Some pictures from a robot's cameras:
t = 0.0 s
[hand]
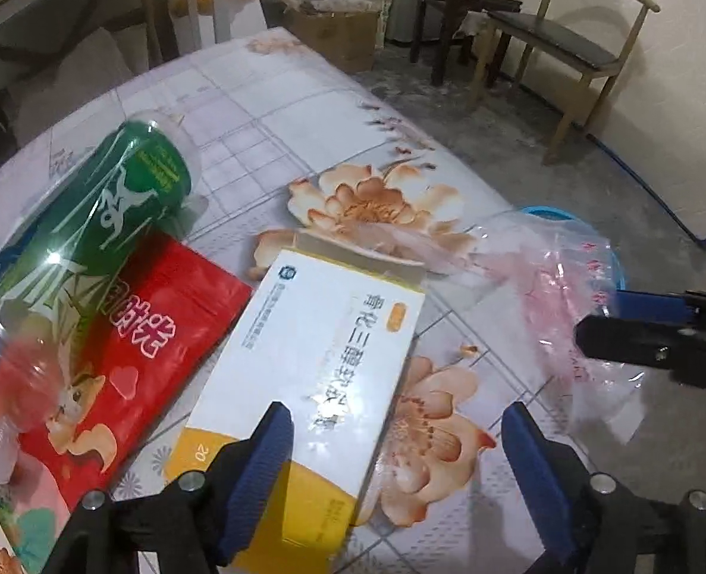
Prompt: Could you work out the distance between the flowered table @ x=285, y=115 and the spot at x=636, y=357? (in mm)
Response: 295mm

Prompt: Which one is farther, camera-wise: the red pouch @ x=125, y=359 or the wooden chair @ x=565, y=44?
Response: the wooden chair

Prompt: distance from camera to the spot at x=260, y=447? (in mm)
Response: 90mm

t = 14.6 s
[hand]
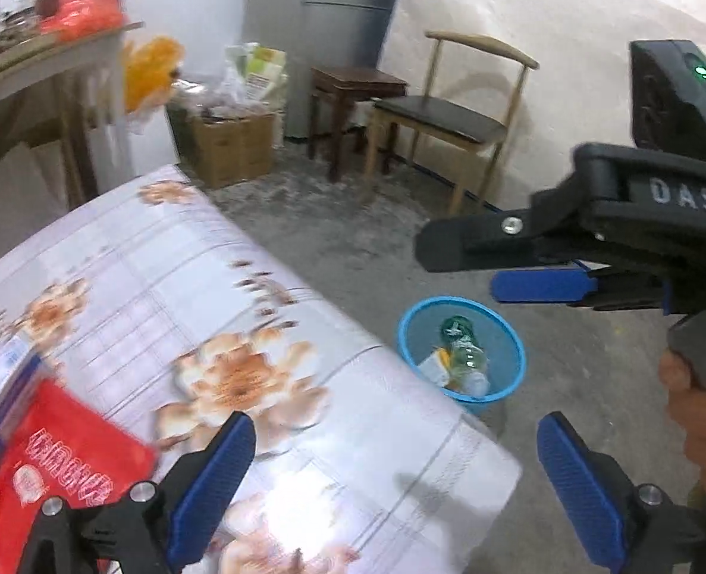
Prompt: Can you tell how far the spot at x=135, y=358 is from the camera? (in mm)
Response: 264mm

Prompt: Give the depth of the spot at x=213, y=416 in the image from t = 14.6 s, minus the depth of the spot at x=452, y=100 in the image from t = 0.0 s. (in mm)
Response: -1000mm

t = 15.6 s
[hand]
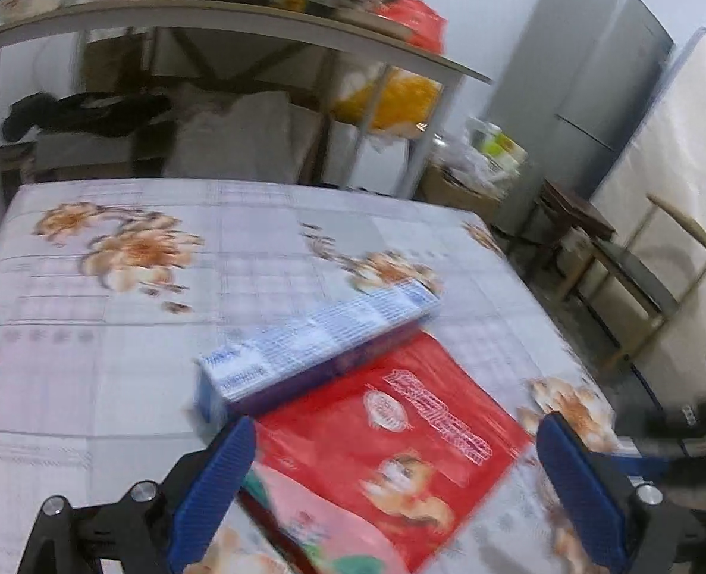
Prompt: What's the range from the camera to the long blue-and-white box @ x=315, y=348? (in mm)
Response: 229mm

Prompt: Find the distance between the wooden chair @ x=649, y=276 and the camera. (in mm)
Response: 1099mm

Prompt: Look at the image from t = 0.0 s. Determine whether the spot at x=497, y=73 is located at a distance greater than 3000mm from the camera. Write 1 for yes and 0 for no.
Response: 0

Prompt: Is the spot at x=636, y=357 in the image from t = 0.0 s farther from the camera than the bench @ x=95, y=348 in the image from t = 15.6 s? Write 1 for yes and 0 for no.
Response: 0

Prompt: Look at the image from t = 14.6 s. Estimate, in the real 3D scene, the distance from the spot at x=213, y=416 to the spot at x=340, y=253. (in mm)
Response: 950mm

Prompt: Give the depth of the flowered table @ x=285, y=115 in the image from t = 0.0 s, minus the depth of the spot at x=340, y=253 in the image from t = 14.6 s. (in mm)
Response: -882mm

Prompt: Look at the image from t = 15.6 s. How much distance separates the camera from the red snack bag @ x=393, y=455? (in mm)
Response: 230mm

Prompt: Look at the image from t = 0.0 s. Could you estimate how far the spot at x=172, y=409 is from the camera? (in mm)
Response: 153mm

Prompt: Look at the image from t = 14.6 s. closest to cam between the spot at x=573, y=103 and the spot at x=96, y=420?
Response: the spot at x=96, y=420

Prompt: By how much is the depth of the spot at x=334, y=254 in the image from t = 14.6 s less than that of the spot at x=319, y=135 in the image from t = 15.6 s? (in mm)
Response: 271mm

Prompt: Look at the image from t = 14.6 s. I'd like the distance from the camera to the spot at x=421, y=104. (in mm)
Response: 1191mm

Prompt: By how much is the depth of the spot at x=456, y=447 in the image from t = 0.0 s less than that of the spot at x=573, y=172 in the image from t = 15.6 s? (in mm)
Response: 1515mm

